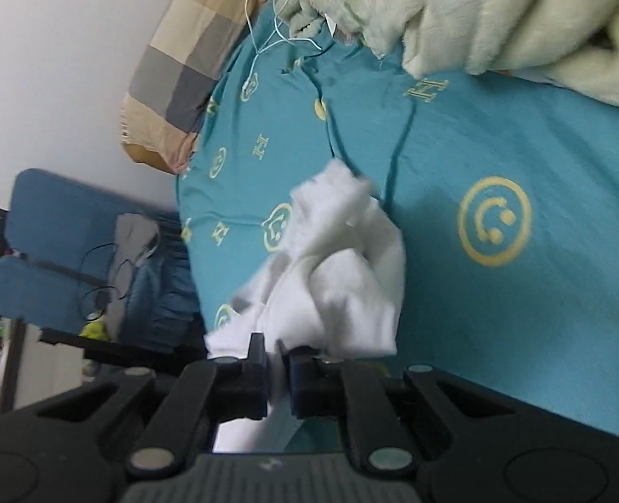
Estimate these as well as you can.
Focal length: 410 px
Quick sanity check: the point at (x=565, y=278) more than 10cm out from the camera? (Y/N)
Y
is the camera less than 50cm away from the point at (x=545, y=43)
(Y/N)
Y
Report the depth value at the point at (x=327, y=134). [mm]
It's roughly 550mm from the lens.
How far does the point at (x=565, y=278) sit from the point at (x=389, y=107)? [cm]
That's roughly 30.8cm.
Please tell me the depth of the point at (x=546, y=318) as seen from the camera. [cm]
25.8cm.
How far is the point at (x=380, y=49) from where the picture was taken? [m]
I'd estimate 0.438m.
